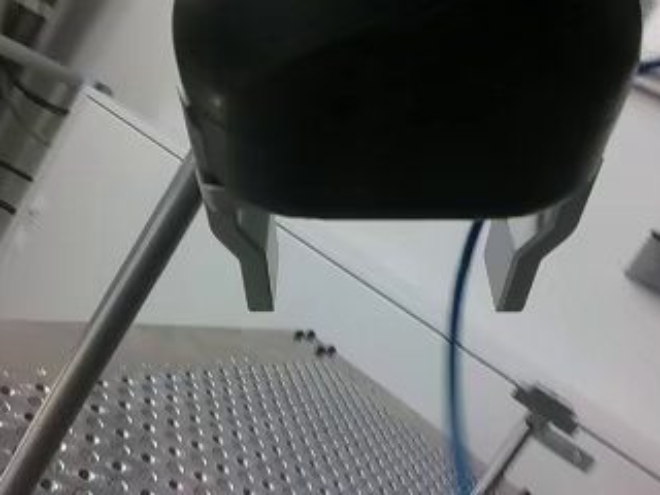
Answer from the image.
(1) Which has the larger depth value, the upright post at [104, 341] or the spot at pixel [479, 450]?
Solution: The spot at pixel [479, 450] sits farther back.
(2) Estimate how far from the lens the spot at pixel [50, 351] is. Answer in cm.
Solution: The depth is 34.7 centimeters.
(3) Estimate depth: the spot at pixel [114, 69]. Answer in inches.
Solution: Roughly 72.3 inches.
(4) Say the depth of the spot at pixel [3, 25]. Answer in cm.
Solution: Depth: 173.4 centimeters.
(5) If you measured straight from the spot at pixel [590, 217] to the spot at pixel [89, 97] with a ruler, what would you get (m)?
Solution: 1.165 meters or so.
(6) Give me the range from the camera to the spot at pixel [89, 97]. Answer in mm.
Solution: I'd say 1519 millimeters.
